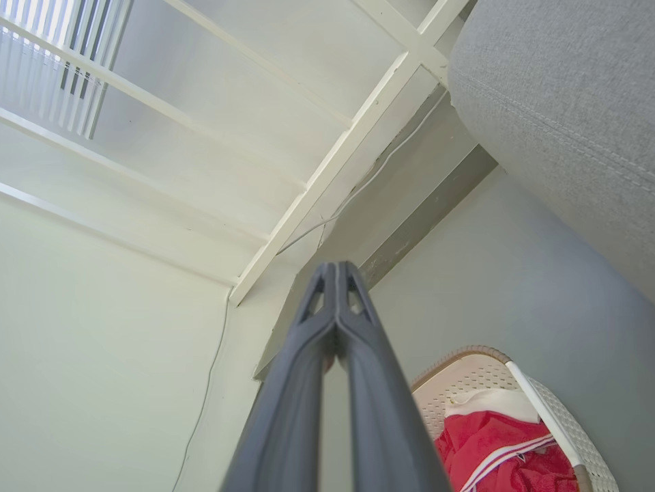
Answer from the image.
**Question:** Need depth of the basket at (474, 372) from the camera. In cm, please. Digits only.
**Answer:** 43.1

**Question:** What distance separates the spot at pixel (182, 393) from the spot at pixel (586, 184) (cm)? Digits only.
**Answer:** 107.6

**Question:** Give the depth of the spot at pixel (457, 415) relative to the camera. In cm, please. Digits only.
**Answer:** 46.2

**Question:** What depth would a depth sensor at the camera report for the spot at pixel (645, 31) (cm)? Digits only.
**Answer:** 17.3

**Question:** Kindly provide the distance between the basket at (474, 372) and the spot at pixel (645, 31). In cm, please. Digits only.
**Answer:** 38.2

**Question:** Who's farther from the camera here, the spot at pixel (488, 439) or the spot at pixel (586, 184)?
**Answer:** spot at pixel (488, 439)

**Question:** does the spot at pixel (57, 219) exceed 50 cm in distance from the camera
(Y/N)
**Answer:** Y

